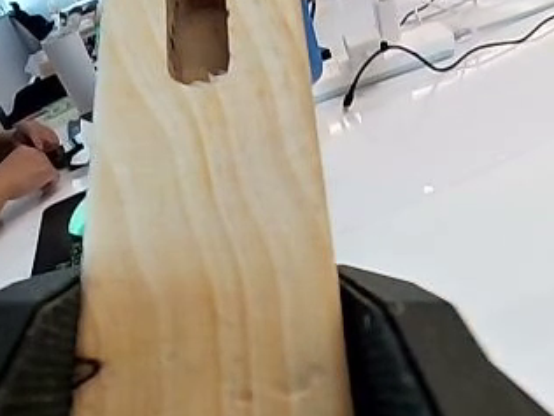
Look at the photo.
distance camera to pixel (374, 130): 62.1 cm.
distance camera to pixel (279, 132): 8.8 cm.
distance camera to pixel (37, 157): 81.2 cm.
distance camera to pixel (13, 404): 5.6 cm.
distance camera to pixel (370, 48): 80.0 cm.
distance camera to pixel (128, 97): 9.1 cm.
